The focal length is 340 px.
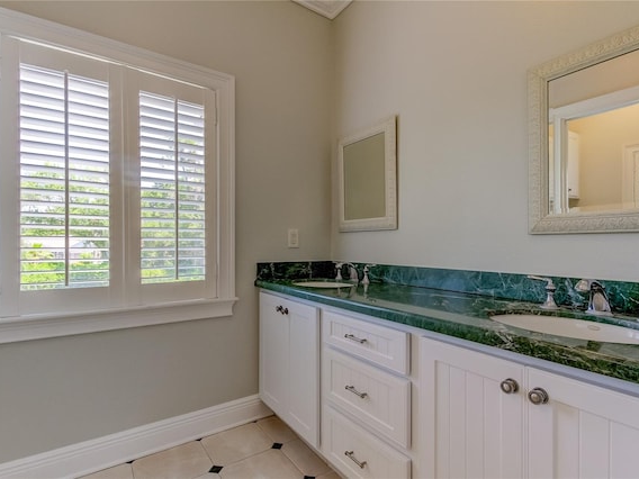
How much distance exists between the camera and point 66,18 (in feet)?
5.32

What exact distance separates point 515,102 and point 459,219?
543 mm

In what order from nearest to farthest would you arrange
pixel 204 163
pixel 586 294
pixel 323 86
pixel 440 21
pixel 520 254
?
pixel 586 294 → pixel 520 254 → pixel 440 21 → pixel 204 163 → pixel 323 86

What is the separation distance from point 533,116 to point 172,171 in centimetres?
174

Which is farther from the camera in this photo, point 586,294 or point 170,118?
point 170,118

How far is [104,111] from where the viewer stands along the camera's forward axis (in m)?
1.68

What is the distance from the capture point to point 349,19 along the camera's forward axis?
2305 millimetres

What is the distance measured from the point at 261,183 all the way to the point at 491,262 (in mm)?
1419

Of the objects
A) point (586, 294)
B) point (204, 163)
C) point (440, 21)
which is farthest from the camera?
point (204, 163)

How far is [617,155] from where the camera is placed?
42.6 inches

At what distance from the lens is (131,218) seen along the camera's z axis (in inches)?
68.6

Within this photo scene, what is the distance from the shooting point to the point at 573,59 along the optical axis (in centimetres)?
118

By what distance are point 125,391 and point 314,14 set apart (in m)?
2.63

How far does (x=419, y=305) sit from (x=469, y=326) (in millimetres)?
317

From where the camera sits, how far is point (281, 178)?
2.26 metres

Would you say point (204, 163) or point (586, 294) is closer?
point (586, 294)

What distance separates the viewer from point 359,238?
7.28 feet

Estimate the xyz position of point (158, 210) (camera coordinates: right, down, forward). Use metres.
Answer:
(-0.85, -0.15, 1.82)

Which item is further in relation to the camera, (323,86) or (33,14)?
(323,86)

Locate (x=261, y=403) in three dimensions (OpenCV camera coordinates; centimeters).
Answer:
(-36, 104, 215)

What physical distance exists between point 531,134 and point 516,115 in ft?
0.39

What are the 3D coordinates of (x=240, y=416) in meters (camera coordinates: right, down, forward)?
(-0.48, 1.08, 2.08)

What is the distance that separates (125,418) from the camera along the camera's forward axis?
177 cm
